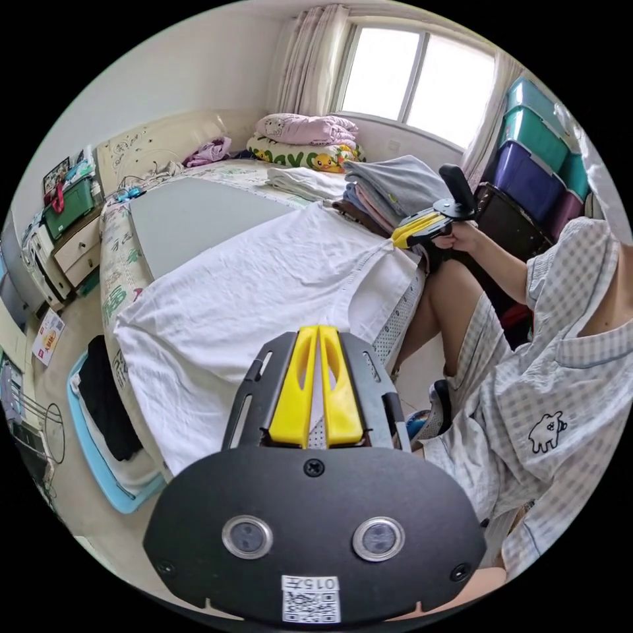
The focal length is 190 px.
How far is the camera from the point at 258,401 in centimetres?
7.1

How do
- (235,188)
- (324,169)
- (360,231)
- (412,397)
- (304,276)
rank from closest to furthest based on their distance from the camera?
1. (304,276)
2. (360,231)
3. (235,188)
4. (412,397)
5. (324,169)

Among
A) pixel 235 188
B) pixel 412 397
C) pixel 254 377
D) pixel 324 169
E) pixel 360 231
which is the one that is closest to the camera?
pixel 254 377

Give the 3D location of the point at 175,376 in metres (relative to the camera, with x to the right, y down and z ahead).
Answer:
(-0.176, 0.067, 0.182)

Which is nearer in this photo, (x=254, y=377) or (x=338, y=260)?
(x=254, y=377)

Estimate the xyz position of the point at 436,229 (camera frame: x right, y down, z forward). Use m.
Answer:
(0.188, -0.147, 0.237)

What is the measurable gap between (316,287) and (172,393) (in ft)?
0.83

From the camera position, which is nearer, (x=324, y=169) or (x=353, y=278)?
(x=353, y=278)

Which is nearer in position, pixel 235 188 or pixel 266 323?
pixel 266 323

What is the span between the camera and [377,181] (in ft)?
1.33

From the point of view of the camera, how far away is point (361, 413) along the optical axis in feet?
0.22

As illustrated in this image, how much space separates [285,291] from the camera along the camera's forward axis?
0.911ft

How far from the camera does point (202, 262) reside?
28.7 cm

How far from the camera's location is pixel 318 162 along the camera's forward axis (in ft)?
3.10

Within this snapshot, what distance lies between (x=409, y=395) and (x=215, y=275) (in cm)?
81.0

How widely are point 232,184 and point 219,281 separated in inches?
27.62

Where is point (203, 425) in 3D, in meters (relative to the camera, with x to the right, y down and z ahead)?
(-0.121, 0.108, 0.154)

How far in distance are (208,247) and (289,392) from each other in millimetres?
380

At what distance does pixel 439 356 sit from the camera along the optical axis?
82.9 centimetres

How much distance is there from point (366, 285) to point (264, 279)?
6.84 inches

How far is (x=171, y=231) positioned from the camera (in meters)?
0.36

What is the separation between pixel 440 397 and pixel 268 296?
0.54 m

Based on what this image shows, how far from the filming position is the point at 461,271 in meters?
0.39
